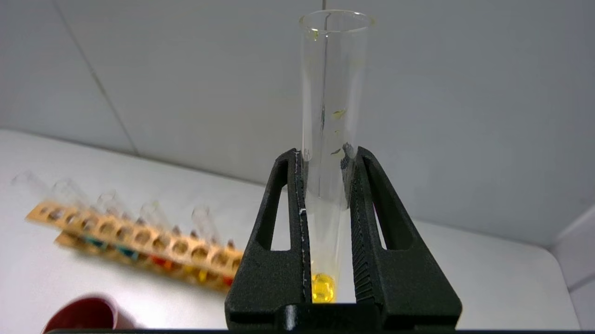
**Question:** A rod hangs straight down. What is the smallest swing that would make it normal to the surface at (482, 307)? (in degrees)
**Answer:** 0 degrees

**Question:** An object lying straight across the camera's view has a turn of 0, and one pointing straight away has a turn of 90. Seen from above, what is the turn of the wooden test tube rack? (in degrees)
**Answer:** 15 degrees

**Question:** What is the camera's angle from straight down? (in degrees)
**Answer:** 44 degrees

